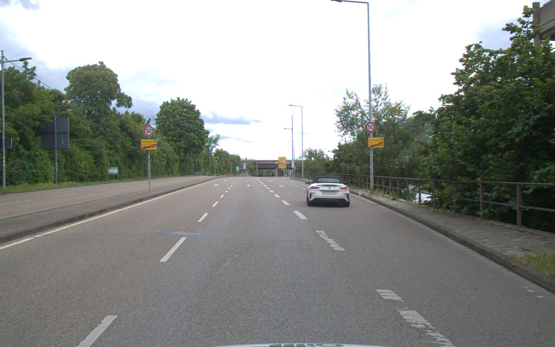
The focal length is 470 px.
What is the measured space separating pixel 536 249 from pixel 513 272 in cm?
131

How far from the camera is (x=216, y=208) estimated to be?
18.8 meters

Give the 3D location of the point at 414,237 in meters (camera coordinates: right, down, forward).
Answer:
(3.14, 1.50, 11.06)

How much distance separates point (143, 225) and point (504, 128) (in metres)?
9.88

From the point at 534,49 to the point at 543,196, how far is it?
12.4 ft

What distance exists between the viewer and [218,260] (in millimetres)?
7985

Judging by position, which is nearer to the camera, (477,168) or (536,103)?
(536,103)

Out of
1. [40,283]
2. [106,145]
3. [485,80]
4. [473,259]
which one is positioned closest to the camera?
[40,283]

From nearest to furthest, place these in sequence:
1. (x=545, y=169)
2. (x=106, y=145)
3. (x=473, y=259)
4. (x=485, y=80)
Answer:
(x=473, y=259) → (x=545, y=169) → (x=485, y=80) → (x=106, y=145)

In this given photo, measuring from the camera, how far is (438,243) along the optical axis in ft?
33.2

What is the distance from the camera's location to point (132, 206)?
1888 cm

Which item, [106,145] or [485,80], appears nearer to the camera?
[485,80]

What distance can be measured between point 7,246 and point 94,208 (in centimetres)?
742

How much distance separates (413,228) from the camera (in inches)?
502

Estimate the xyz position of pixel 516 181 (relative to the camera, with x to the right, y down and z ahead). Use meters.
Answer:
(6.50, 0.28, 12.92)

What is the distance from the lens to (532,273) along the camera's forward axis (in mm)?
6898

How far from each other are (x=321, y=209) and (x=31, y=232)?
10.8 metres

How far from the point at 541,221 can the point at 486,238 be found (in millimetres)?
3660

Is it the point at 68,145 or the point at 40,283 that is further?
the point at 68,145

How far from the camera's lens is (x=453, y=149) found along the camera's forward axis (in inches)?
651

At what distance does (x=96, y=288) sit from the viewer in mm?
5982

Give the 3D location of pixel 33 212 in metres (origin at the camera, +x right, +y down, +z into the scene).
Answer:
(-8.35, 1.34, 15.68)

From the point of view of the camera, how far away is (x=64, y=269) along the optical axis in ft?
23.2
